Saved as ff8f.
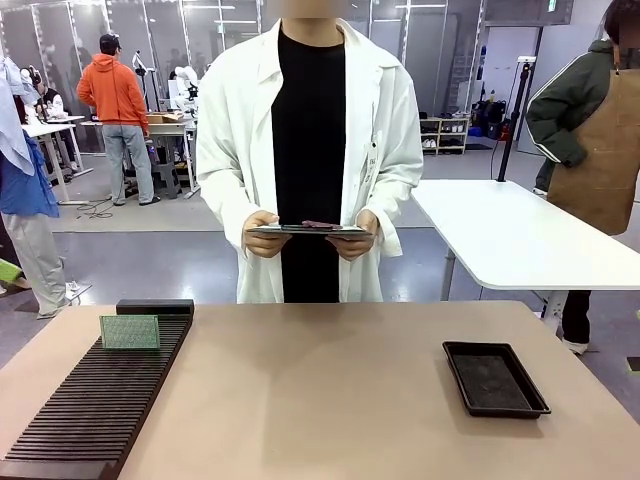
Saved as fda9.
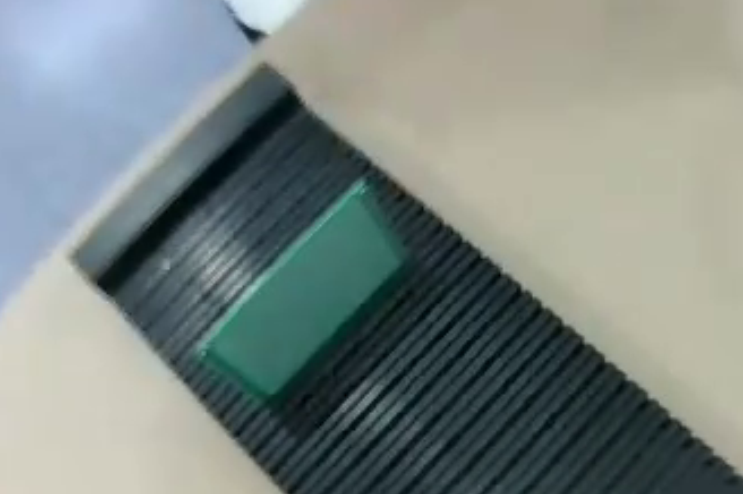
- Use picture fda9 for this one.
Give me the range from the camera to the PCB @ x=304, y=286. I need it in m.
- Approx. 0.429m.
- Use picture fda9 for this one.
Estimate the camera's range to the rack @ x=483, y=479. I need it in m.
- Approx. 0.432m.
